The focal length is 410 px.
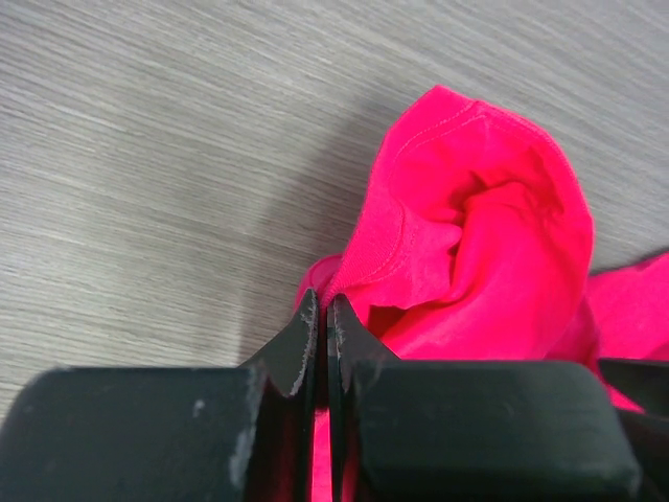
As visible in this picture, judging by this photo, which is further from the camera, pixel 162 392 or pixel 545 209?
pixel 545 209

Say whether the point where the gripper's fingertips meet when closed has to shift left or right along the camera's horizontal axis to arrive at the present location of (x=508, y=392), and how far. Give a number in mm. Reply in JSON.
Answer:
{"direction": "right", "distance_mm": 17}

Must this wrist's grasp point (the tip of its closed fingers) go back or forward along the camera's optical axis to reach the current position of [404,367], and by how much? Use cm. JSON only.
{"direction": "back", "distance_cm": 11.5}

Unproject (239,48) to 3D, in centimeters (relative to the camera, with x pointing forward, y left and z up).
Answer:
(23.7, 5.6, 11.9)

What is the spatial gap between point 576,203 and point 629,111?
0.15m

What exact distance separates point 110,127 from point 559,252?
27.8 centimetres

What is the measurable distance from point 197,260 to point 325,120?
0.12 meters

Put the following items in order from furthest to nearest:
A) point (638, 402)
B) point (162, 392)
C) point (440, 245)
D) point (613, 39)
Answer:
point (613, 39) → point (638, 402) → point (440, 245) → point (162, 392)

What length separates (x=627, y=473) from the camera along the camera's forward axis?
2.9cm

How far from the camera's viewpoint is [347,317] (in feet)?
0.39

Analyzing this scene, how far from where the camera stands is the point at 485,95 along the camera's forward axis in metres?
0.29

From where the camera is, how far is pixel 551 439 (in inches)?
1.21

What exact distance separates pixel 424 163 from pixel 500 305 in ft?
0.33

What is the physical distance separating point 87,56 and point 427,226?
0.20 m

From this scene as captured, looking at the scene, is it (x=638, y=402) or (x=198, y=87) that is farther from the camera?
(x=638, y=402)

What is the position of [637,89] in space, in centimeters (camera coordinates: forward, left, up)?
(32.8, -24.4, 13.2)

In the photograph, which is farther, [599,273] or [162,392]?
[599,273]

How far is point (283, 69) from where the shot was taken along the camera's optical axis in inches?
9.64

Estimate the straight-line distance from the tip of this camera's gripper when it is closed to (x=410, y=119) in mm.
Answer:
115

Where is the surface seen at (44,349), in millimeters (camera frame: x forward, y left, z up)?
(217, 156, -52)

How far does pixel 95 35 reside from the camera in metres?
0.21

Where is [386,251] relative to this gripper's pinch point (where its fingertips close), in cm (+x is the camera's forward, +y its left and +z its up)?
(3.7, -2.6, 1.9)

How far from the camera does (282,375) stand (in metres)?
0.08

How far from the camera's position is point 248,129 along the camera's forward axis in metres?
0.24

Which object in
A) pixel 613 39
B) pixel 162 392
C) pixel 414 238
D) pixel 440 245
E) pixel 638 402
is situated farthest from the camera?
pixel 613 39

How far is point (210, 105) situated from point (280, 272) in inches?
4.15

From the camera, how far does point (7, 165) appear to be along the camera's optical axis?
8.17 inches
